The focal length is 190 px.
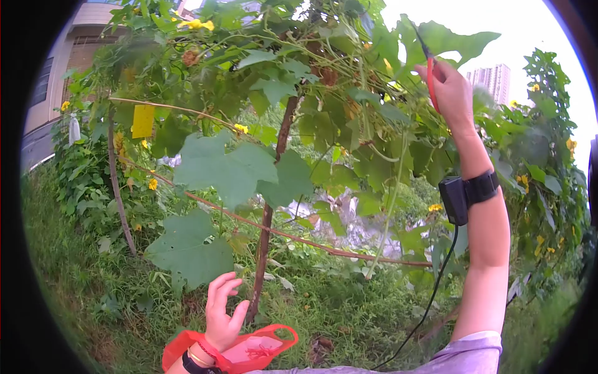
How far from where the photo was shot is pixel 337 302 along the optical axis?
4.662ft

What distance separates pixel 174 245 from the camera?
0.933ft

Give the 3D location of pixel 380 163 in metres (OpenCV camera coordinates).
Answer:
(0.257, -0.074, 0.694)

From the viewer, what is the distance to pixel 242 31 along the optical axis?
1.364ft

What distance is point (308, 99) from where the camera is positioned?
2.253 feet

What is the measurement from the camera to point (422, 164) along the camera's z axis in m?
0.590

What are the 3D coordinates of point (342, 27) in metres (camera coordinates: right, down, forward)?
(0.077, -0.397, 0.367)

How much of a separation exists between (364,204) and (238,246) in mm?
656

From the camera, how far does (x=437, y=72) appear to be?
0.686 feet

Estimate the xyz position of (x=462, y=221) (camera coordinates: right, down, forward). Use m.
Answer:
(0.210, 0.054, 0.204)

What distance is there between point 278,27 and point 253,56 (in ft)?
0.787

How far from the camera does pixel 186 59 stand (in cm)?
23.3

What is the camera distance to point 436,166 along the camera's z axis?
0.584 metres

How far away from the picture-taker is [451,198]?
207 mm
